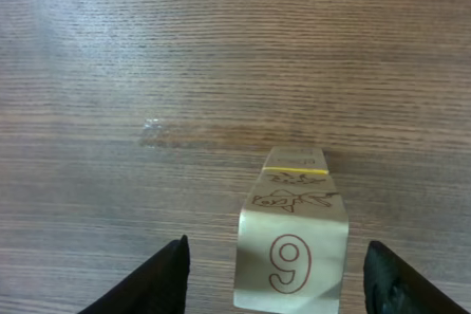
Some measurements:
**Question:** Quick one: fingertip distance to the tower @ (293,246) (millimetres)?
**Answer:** About 6 mm.

